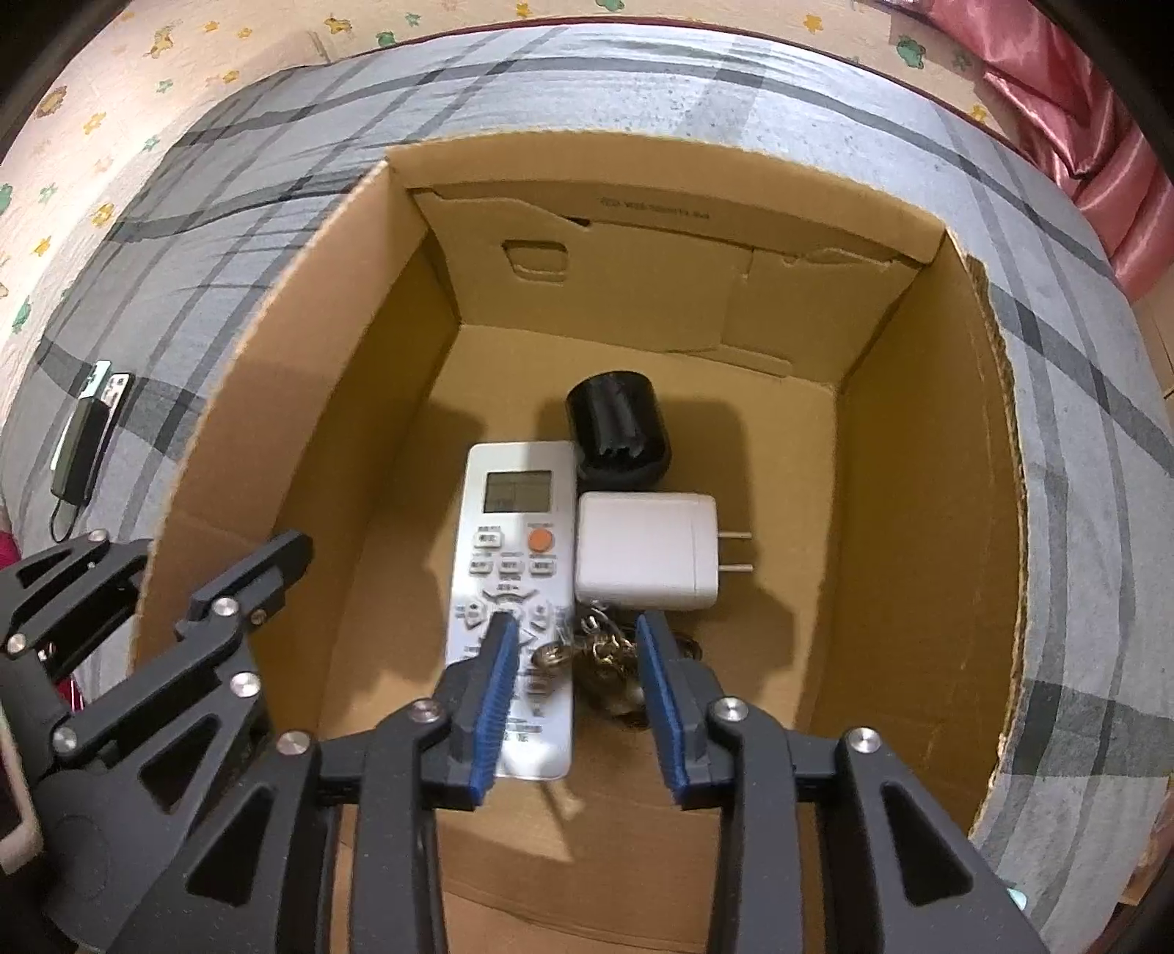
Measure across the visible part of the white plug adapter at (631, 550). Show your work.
Physical span ≈ 5.0 cm
Edges: (577, 550), (718, 551)
Span in the image = √((718 − 577)² + (551 − 550)²) = 141 px
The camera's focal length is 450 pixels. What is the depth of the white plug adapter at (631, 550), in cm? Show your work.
Depth = focal length × physical span / span in the image = 450 × 5.0 / 141 = 16.0 cm
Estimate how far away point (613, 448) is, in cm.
16.8
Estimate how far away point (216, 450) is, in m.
0.103
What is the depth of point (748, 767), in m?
0.061
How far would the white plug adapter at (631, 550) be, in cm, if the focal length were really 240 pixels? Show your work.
Depth = focal length × physical span / span in the image = 240 × 5.0 / 141 = 8.5 cm
